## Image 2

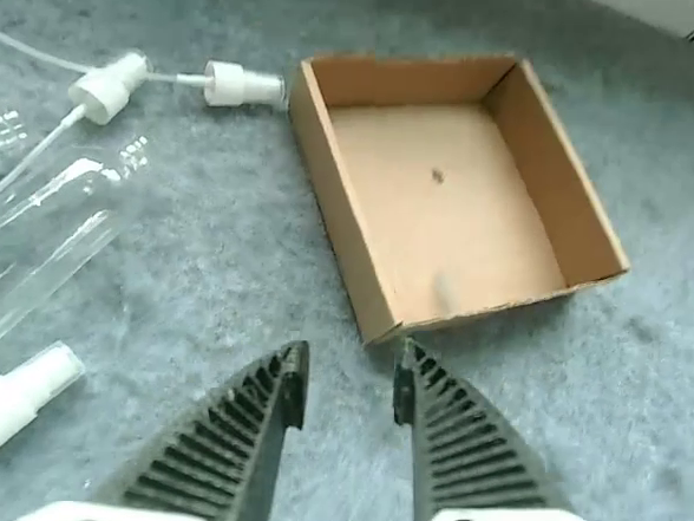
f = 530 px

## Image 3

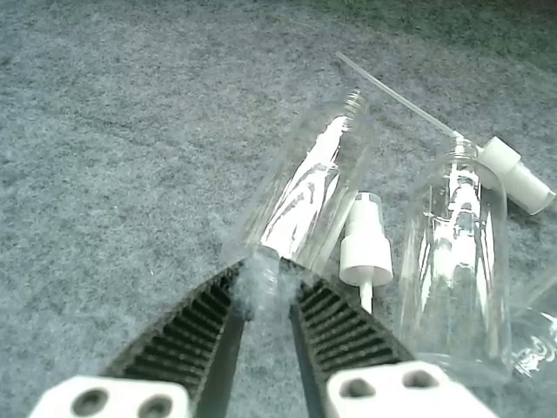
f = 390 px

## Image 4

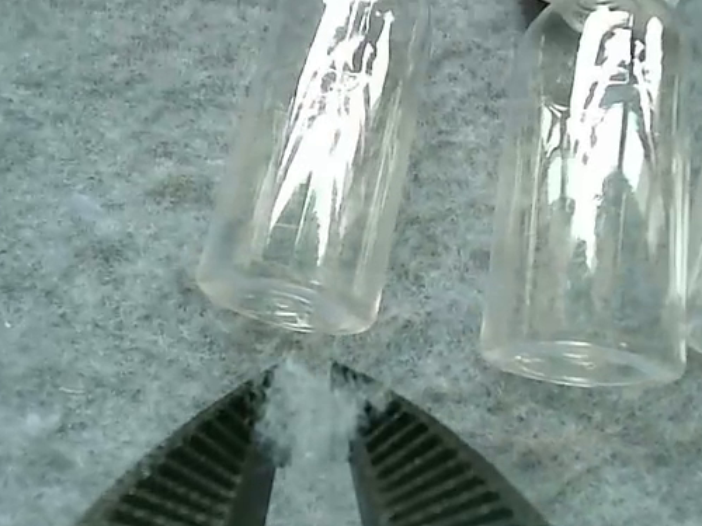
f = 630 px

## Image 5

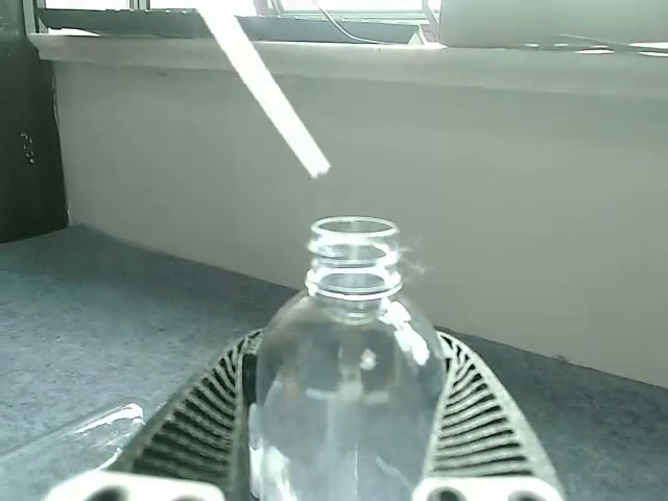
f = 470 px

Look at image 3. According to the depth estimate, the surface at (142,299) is eighteen centimetres from the camera.
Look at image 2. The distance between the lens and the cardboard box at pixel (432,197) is thirty-two centimetres.
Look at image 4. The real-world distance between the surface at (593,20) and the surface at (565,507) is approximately twelve centimetres.
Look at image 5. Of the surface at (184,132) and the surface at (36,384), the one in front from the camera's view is the surface at (36,384).
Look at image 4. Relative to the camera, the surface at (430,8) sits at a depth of twenty centimetres.
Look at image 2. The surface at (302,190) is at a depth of thirty centimetres.
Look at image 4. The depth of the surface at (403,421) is eleven centimetres.
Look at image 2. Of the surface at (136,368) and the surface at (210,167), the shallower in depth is the surface at (136,368).
